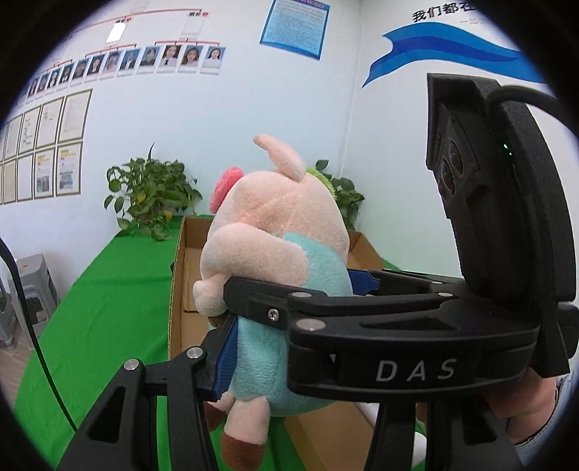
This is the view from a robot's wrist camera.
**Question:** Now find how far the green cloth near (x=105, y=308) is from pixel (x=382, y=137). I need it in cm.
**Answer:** 111.2 centimetres

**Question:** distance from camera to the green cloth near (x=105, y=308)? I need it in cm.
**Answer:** 30.2 centimetres

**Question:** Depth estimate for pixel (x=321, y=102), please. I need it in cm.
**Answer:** 97.6 centimetres

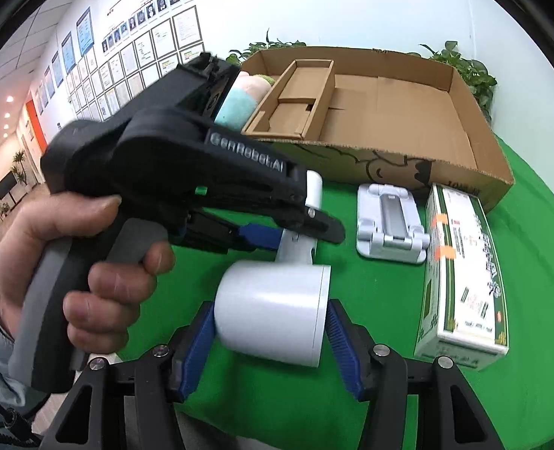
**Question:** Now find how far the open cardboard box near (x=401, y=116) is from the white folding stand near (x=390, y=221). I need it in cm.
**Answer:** 25.8 centimetres

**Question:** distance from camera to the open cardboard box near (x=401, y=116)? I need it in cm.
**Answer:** 32.4 centimetres

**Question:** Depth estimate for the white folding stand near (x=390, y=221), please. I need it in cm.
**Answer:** 18.6 centimetres

